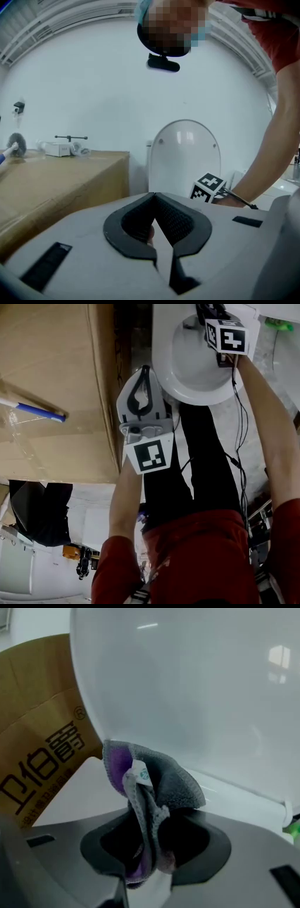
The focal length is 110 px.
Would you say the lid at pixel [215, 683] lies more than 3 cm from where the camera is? yes
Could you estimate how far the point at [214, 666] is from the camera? I'd estimate 5.5 cm.
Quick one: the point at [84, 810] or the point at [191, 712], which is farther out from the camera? My answer is the point at [84, 810].
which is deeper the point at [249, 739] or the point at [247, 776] Probably the point at [247, 776].
